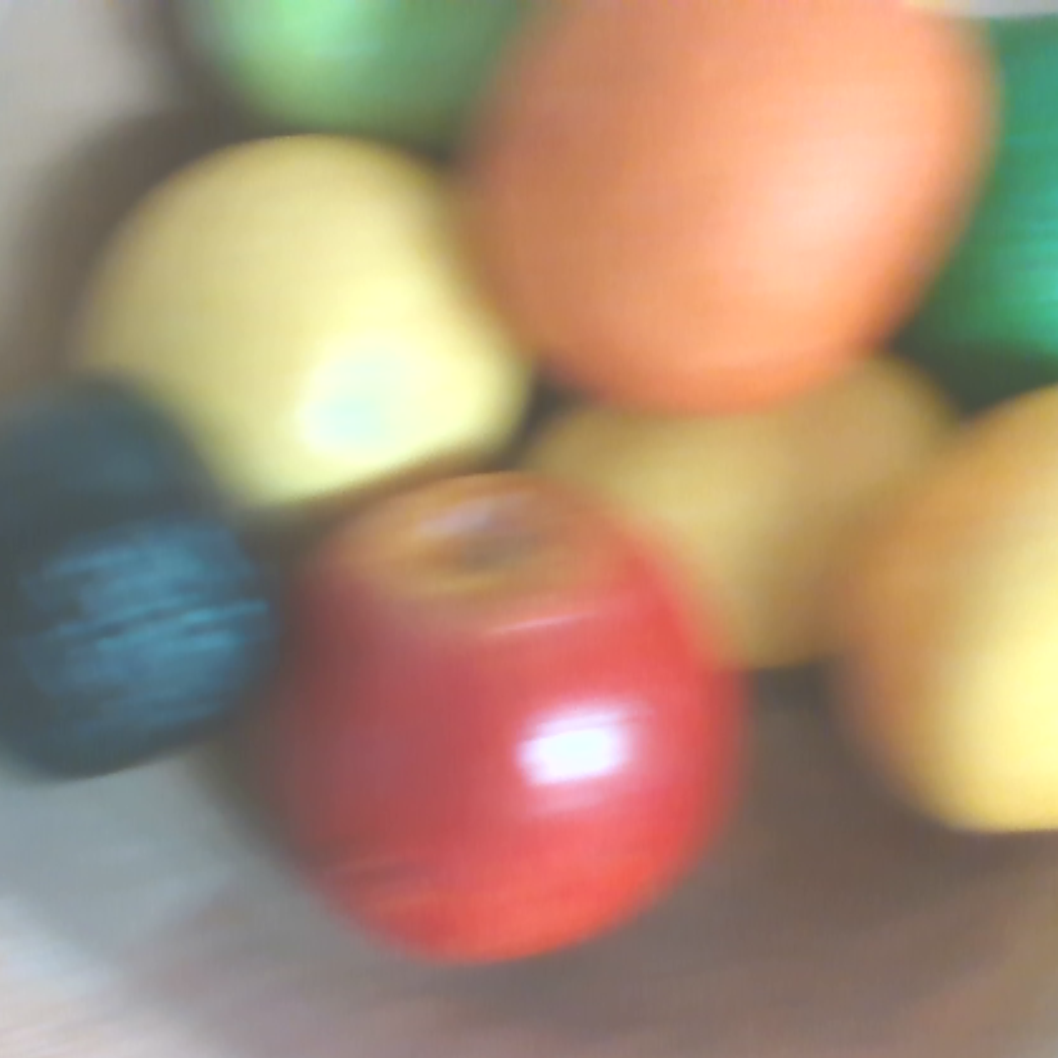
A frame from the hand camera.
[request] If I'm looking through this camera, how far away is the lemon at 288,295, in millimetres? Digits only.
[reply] 249
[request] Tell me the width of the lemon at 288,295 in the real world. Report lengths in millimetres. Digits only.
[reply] 57
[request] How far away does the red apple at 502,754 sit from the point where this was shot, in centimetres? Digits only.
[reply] 22.8
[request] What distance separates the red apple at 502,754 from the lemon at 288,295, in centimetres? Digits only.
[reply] 8.2
